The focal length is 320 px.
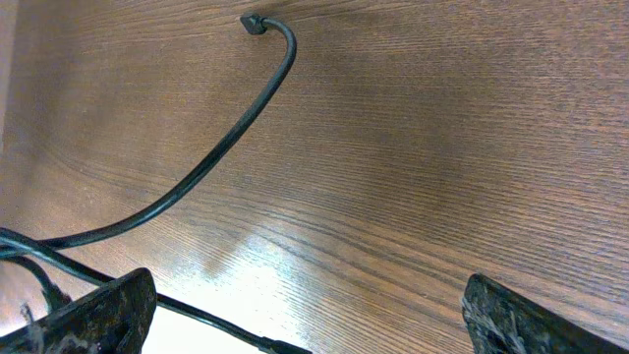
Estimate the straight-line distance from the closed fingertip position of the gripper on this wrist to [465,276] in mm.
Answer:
98

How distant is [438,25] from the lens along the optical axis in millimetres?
170

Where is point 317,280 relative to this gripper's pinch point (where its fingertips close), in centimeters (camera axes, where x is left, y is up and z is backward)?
(-0.4, -3.2, -10.9)

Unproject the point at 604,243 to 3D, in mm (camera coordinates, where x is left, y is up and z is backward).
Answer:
(-118, -27, -128)

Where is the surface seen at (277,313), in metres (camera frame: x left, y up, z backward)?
(0.024, -0.095, -0.220)

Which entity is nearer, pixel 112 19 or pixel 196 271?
pixel 196 271

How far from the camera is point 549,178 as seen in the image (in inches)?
5.47

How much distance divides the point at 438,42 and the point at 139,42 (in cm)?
32.8

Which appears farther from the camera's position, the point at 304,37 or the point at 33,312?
the point at 33,312

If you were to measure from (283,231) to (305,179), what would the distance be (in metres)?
0.040

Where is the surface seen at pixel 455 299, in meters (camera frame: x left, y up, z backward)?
(-0.072, -0.062, -0.158)

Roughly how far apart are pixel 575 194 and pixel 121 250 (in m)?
0.394

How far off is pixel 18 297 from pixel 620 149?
0.778 metres

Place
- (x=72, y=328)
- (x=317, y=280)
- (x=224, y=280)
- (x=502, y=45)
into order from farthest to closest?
(x=224, y=280), (x=317, y=280), (x=502, y=45), (x=72, y=328)

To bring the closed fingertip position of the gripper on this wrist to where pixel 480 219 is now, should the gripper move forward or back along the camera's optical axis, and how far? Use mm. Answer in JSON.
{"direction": "forward", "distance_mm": 59}

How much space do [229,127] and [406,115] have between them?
14.5 cm

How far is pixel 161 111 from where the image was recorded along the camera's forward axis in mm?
319

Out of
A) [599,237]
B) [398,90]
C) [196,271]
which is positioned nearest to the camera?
[599,237]

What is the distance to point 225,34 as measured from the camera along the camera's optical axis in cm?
26.9

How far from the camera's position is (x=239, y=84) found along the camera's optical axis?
0.256 meters

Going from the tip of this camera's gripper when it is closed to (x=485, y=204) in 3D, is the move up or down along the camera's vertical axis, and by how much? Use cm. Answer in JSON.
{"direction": "up", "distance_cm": 2.1}

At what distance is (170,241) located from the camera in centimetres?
29.7

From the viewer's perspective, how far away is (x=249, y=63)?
9.86 inches

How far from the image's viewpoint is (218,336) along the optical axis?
25.3 centimetres

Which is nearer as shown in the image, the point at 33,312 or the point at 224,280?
the point at 224,280

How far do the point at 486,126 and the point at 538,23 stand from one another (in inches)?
1.99

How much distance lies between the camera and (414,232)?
0.171m
